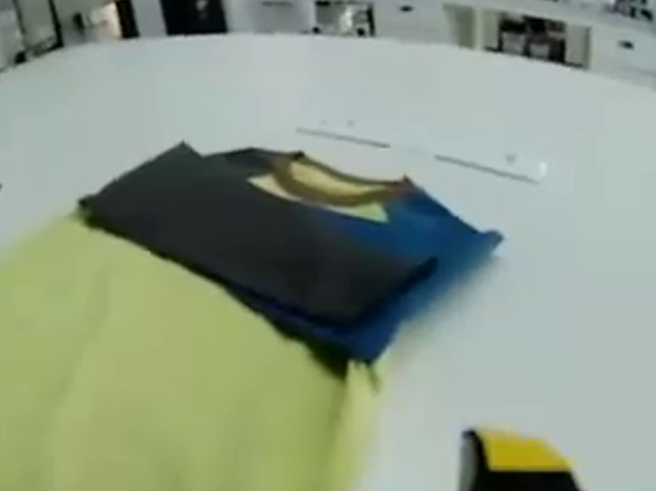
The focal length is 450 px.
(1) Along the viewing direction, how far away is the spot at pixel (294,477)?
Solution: Roughly 189 millimeters.
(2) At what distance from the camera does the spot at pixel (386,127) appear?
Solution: Roughly 544 millimeters.
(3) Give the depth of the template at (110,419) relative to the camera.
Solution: Roughly 208 millimeters.
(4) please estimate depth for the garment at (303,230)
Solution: Roughly 348 millimeters.
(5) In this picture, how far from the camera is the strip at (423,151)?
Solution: Roughly 486 millimeters.
